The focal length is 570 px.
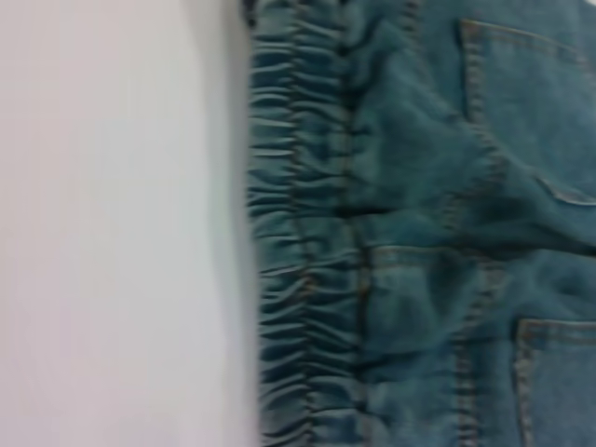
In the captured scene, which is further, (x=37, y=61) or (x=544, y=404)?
(x=544, y=404)

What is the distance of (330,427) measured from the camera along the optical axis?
219 millimetres

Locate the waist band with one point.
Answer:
(303,262)

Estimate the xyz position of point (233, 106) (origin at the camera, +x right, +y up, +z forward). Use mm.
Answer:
(-24, 50, 235)

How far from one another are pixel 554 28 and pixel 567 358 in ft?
0.652

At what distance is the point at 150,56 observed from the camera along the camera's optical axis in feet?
0.720

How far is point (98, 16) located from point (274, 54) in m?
0.069

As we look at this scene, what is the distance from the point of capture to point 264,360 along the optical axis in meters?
0.216

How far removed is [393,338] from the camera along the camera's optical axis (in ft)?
0.769

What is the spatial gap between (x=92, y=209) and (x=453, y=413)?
0.172m

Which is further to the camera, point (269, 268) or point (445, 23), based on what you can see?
point (445, 23)

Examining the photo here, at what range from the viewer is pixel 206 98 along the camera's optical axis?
0.230 metres

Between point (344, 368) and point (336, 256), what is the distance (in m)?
0.045

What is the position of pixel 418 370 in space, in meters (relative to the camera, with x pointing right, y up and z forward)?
(0.054, -0.061, 0.244)

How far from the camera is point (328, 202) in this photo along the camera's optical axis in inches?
9.39

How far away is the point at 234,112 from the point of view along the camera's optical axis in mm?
235

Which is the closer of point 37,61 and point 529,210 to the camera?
point 37,61

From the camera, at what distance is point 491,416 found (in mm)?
255
